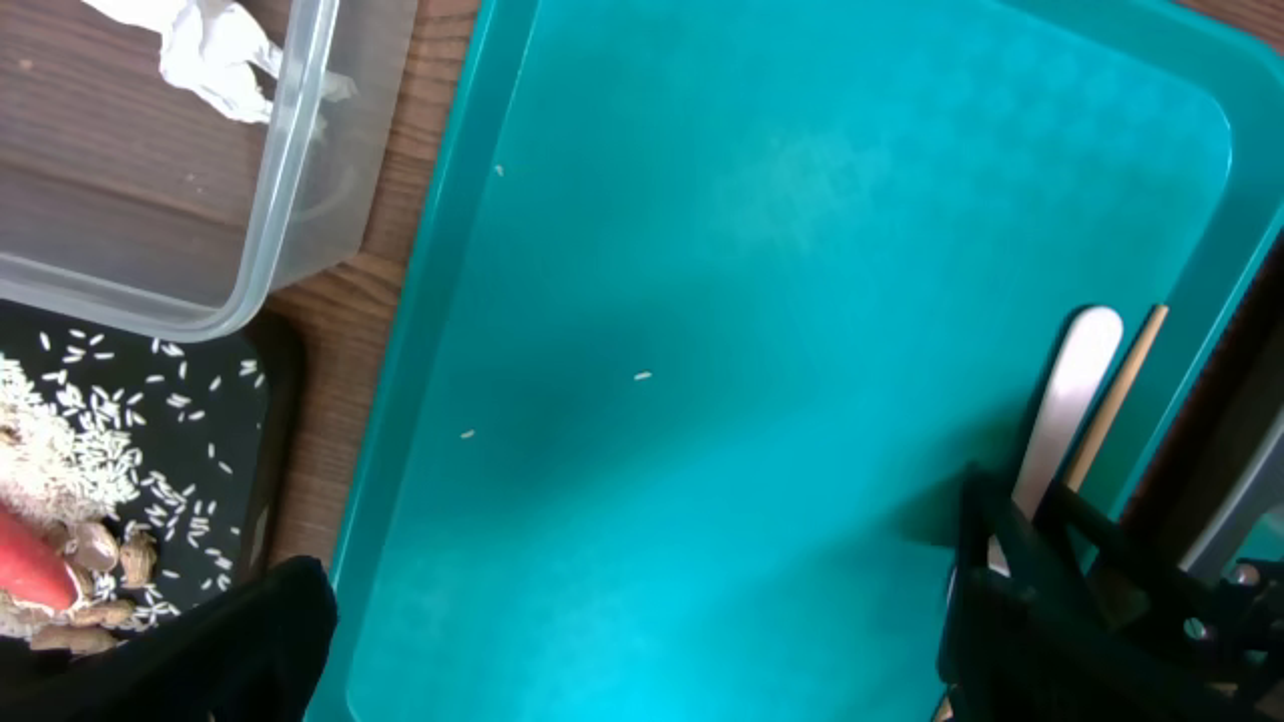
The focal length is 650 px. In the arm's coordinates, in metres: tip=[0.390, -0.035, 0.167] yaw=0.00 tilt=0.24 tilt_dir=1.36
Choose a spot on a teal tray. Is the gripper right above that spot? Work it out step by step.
Teal tray: at (791, 203)
Going straight down, the gripper lands at: (619, 354)
Offset right in the picture ≈ 0.065 m
Offset up in the picture ≈ 0.060 m
Picture right, in the arm's axes = (cos(yaw), sin(yaw)) = (cos(0.00), sin(0.00)) = (1.000, 0.000)
Picture up, in the arm's axes = (-sin(yaw), cos(yaw)) = (0.000, 1.000)
Move = offset right * picture right + offset up * picture up = 0.065 * (1.000, 0.000) + 0.060 * (0.000, 1.000) = (0.065, 0.060) m
Goal = tip + move = (0.390, -0.035) + (0.065, 0.060) = (0.455, 0.025) m
Length of the move = sqrt(0.065^2 + 0.060^2) = 0.088 m
Lined up (within 0.02 m)? 0.088 >= 0.02, so no
